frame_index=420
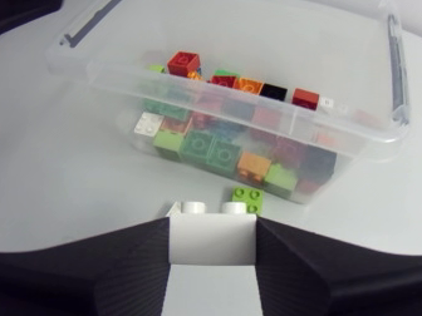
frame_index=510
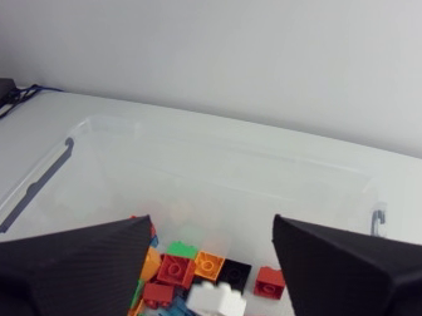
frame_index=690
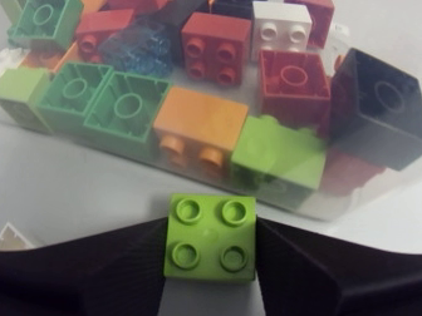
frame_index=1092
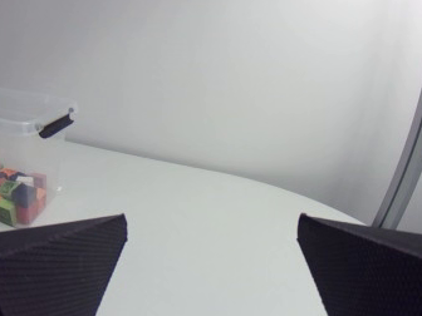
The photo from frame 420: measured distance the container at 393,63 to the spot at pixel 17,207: 46.4 centimeters
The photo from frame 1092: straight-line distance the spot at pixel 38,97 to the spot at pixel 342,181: 85.4 centimeters
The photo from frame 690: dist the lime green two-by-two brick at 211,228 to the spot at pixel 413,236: 10.1 centimeters
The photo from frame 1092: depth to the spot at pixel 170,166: 75.3 centimeters
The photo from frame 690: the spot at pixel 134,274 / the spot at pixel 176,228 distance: 3.4 centimeters
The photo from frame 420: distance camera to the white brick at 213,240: 9.8 centimeters
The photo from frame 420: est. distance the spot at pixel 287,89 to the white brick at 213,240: 29.5 centimeters
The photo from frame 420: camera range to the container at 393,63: 17.7 centimeters
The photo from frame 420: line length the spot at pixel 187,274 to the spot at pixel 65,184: 19.7 centimeters
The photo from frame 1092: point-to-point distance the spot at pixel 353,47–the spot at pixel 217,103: 42.9 centimeters
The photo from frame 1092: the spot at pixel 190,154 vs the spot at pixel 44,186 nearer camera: the spot at pixel 44,186
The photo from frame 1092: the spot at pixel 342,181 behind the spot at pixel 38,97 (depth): 39.5 centimeters
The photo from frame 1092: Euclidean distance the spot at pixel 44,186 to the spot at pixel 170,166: 38.1 centimeters
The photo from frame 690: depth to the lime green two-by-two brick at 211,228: 9.7 centimeters
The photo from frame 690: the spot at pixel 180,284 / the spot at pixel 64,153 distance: 8.8 centimeters
